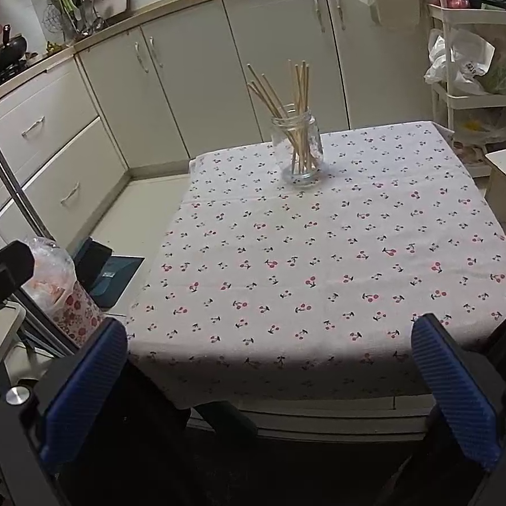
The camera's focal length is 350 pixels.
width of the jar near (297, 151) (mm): 83
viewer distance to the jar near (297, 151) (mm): 591
